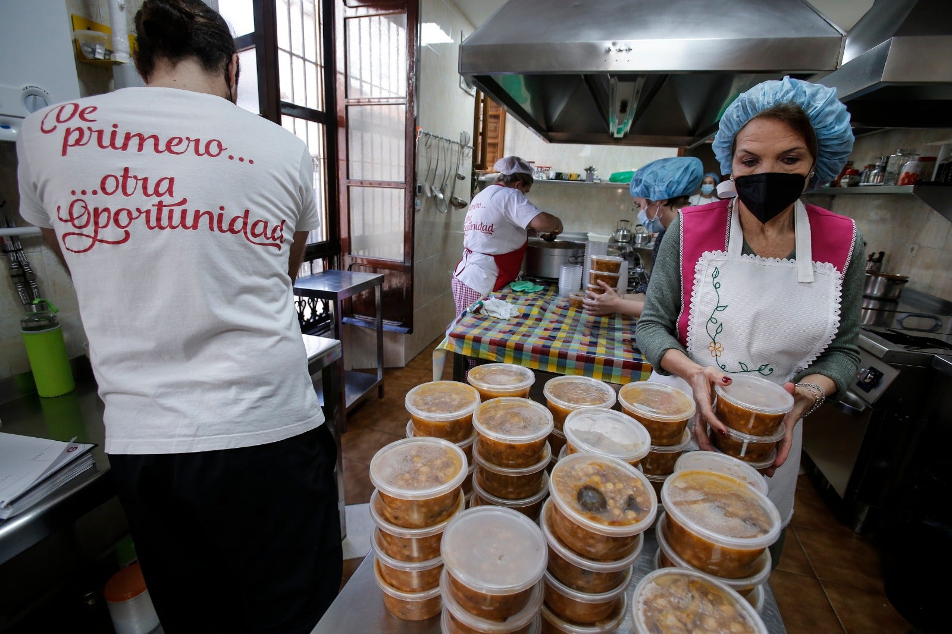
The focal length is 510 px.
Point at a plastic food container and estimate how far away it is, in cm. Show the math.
Location: (718, 523)
Edges: (661, 486), (764, 550)
Apparent span = sqrt((764 - 661)^2 + (550 - 486)^2) = 121 px
Real span ≈ 14.4 cm
Distance from the camera = focal length * real span / apparent span = 510 * 14.4 / 121 = 60.7 cm
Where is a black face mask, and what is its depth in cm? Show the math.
Location: (769, 192)
Edges: (738, 196), (802, 188)
Apparent span = sqrt((802 - 738)^2 + (196 - 188)^2) = 64 px
Real span ≈ 11.9 cm
Distance from the camera = focal length * real span / apparent span = 510 * 11.9 / 64 = 94.8 cm
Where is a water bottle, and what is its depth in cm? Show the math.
Location: (47, 350)
Edges: (35, 300), (57, 395)
Apparent span = sqrt((57 - 35)^2 + (395 - 300)^2) = 98 px
Real span ≈ 21.0 cm
Distance from the camera = focal length * real span / apparent span = 510 * 21.0 / 98 = 109.3 cm
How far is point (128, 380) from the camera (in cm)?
81.5
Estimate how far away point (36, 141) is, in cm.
77.8
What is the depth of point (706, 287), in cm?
101.3
